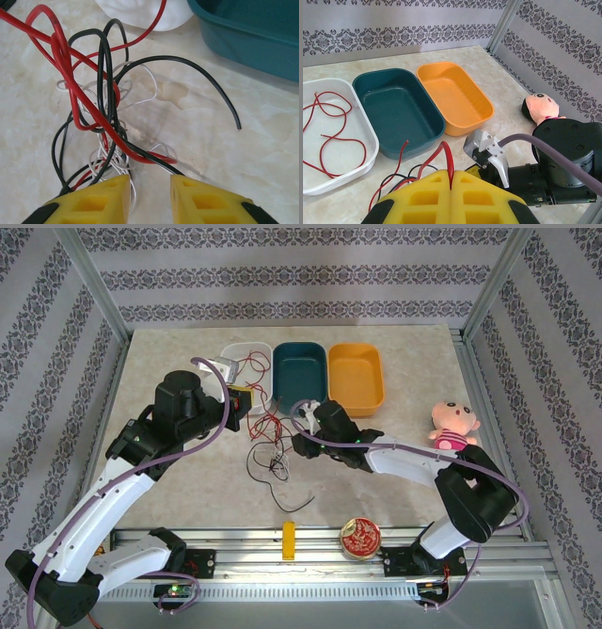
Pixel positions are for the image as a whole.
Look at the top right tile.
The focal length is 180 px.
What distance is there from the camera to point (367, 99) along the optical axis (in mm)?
493

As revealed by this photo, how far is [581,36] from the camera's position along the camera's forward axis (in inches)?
24.05

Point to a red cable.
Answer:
(449, 161)

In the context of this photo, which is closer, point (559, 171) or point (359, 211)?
point (559, 171)

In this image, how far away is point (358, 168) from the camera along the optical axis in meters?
0.321

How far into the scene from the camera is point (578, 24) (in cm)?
61.0

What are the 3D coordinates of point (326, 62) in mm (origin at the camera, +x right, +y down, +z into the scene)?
(-361, -149, 534)

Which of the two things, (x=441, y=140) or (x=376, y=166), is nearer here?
(x=376, y=166)

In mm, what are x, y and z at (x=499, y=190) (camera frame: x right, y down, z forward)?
(19, 30, 71)

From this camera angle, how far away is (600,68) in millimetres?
595

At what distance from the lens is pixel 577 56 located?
25.10 inches

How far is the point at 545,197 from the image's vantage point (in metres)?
0.236

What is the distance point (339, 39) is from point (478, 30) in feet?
1.772

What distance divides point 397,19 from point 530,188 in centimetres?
56.6

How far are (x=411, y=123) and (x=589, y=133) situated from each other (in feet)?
1.273

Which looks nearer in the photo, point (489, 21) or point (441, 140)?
point (441, 140)

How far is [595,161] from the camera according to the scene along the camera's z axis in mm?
182

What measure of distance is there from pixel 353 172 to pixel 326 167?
0.095m
